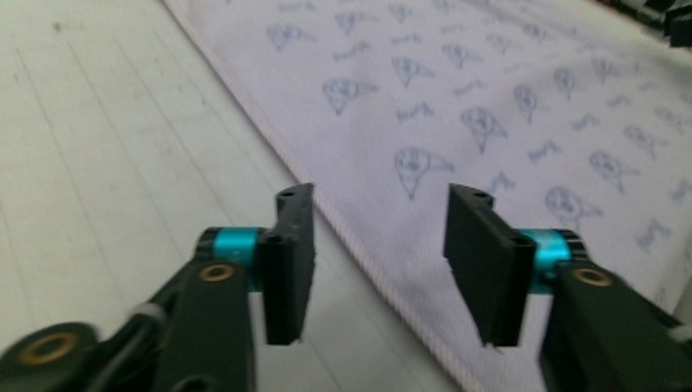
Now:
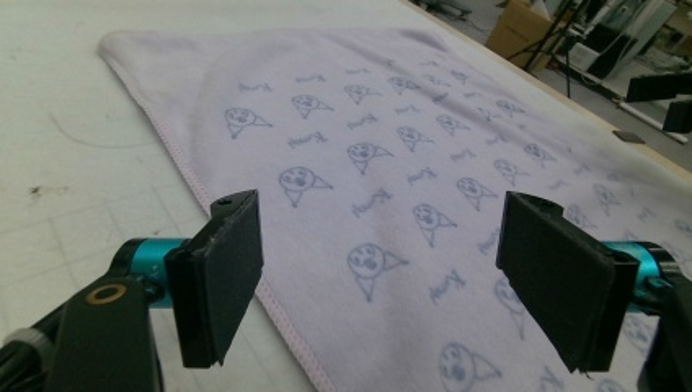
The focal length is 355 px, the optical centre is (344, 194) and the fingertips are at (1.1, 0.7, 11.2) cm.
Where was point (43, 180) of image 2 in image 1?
[62, 17]
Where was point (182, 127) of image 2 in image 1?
out of view
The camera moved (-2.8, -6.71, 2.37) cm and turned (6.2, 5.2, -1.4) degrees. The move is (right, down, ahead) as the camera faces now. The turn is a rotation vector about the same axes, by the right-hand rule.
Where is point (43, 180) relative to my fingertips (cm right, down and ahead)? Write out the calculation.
Match in image 1: (62, 17)
Lens distortion: small
Corrected for the turn = (62, 17) rotated by (-6.2, -5.2, 1.4) degrees = (26, 44)
Parallax in y = 44 - 180 = -136 px
Pixels from centre = 44 - 194 = -150 px
Depth = (focal length · move down - pixels from centre · move ahead) / parallax = (355 · (-6.71) - (-150) · 2.37) / (-136) = (-2382.05 - (-355.5)) / (-136) = -2026.55 / (-136) = 14.9 cm
Right of the camera ≈ -12.8 cm
Down from the camera ≈ -0.6 cm
From the fingertips = (right, down, depth) - fingertips = (-12.8, -0.6, 14.9) - (1.1, 0.7, 11.2) = (-13.9, -1.3, 3.7) cm
Between the fingers? no
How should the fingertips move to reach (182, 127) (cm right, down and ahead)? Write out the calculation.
Match in image 1: out of view, so can't triangulate
Depth by eye ≈ 19.8 cm
Right of the camera = (x - centre x) · depth / focal length = (182 - 344) · 19.8 / 355 = -9.0 cm
Down from the camera = (y - centre y) · depth / focal length = (127 - 194) · 19.8 / 355 = -3.7 cm
From the fingertips = (right, down, depth) - fingertips = (-9.0, -3.7, 19.8) - (1.1, 0.7, 11.2) = (-10.1, -4.4, 8.6) cm
Between the fingers? no
